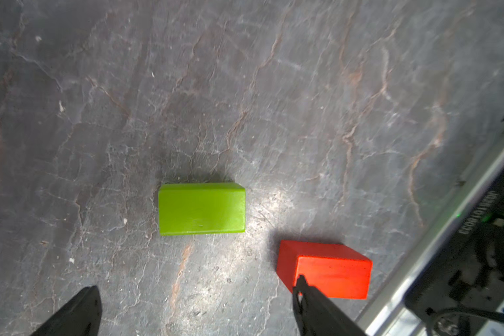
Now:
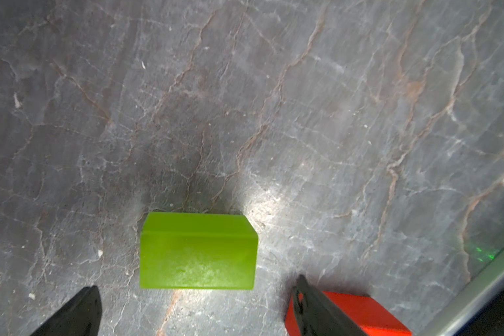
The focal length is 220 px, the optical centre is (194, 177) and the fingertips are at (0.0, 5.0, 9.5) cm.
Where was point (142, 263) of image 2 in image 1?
[158, 224]
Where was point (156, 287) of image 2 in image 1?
[171, 234]
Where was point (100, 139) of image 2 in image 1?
[123, 131]
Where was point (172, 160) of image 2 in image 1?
[178, 143]
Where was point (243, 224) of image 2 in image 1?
[235, 185]
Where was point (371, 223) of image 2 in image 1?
[336, 183]
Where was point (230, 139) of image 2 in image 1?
[220, 124]
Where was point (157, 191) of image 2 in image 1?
[167, 168]
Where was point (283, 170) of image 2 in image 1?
[262, 145]
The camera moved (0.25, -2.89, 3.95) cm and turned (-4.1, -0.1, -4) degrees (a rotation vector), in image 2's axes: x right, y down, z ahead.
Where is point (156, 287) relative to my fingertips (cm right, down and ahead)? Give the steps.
Same point in image 1: (171, 234)
Lens distortion: small
Without the rotation = (171, 234) rotated by (4.1, 0.1, 4) degrees = (168, 216)
Disparity in y = 216 - 287 = -71 px
Pixels from centre = 216 - 177 = 39 px
Depth = (focal length · move down - pixels from centre · move ahead) / disparity = (220 · (-2.89) - 39 · 3.95) / (-71) = (-635.8 - 154.05) / (-71) = -789.85 / (-71) = 11.1 cm
Right of the camera ≈ -2.0 cm
Down from the camera ≈ 5.2 cm
From the fingertips = (right, down, depth) - fingertips = (-2.0, 5.2, 11.1) - (0.0, 5.0, 9.5) = (-2.0, 0.2, 1.6) cm
If I closed now, would that point be between the fingertips? maybe
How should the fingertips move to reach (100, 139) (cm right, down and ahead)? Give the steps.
Same point in image 1: (123, 131)
Lens distortion: small
Without the rotation = (123, 131) rotated by (4.1, 0.1, 4) degrees = (126, 109)
Disparity in y = 109 - 139 = -30 px
Pixels from centre = 109 - 177 = -68 px
Depth = (focal length · move down - pixels from centre · move ahead) / disparity = (220 · (-2.89) - (-68) · 3.95) / (-30) = (-635.8 - (-268.6)) / (-30) = -367.2 / (-30) = 12.2 cm
Right of the camera = (x - centre x) · depth / focal length = (100 - 194) · 12.2 / 220 = -5.2 cm
Down from the camera = (y - centre y) · depth / focal length = (139 - 177) · 12.2 / 220 = -2.1 cm
From the fingertips = (right, down, depth) - fingertips = (-5.2, -2.1, 12.2) - (0.0, 5.0, 9.5) = (-5.2, -7.1, 2.7) cm
If I closed now, would that point be between the fingertips? no
